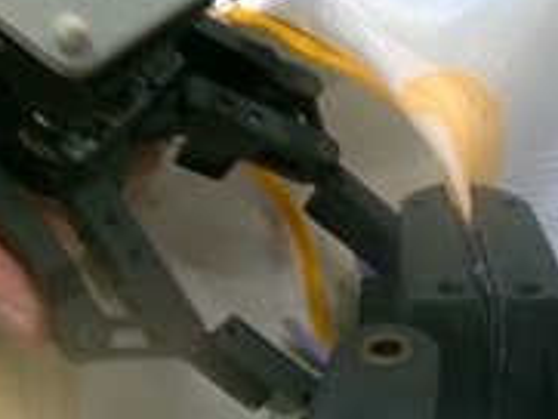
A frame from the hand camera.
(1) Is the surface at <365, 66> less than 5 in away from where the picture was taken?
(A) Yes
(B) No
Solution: (B) No
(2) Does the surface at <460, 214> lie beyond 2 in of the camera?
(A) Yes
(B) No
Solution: (A) Yes
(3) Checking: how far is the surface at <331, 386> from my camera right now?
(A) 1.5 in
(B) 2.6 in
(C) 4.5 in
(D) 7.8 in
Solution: (B) 2.6 in
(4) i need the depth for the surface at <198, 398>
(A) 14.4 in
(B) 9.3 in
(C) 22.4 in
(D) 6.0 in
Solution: (B) 9.3 in
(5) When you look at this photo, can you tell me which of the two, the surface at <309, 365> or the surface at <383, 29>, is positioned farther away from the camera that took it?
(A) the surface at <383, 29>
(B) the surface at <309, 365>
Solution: (B) the surface at <309, 365>
